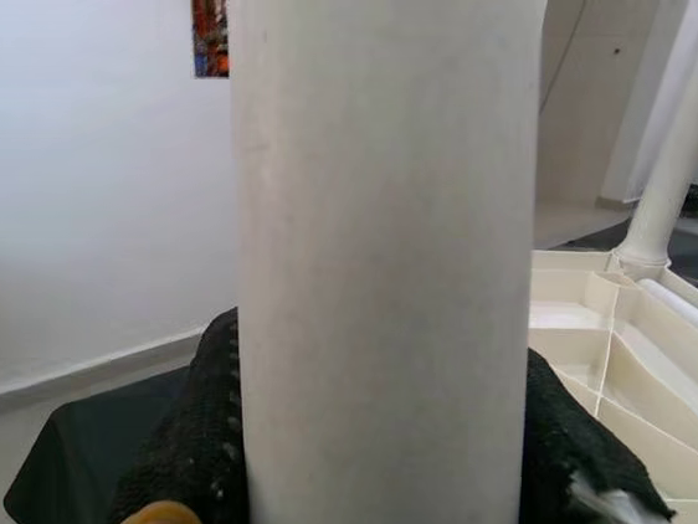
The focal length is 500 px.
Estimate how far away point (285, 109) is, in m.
0.06
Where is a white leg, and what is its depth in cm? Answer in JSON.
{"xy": [388, 112], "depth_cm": 5.2}
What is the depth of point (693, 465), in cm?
28.4
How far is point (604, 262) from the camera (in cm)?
55.9
